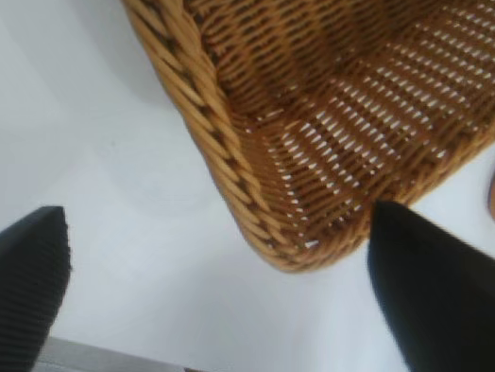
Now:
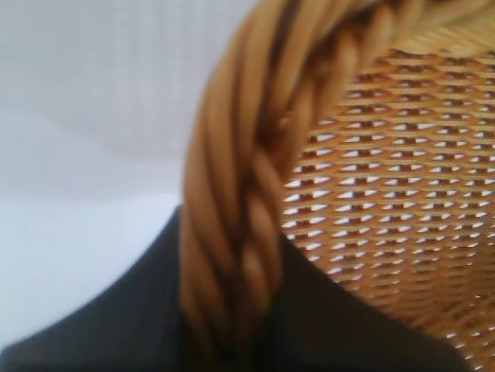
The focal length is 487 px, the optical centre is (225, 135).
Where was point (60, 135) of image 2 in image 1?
out of view
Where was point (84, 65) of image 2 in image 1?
out of view
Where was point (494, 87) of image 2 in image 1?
out of view
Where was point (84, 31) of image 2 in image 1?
out of view
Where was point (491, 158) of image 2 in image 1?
out of view
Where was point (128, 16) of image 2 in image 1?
out of view
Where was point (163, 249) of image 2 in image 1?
on the gripper
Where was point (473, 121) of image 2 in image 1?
out of view
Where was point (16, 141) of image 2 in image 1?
out of view
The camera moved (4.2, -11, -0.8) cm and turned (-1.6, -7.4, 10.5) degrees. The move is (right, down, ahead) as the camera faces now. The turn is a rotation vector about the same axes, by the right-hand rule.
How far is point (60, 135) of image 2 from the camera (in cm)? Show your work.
Match in image 1: out of view, so can't triangulate
Depth by eye ≈ 23.0 cm
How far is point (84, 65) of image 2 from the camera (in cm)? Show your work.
Match in image 1: out of view, so can't triangulate
Depth by eye ≈ 22.3 cm
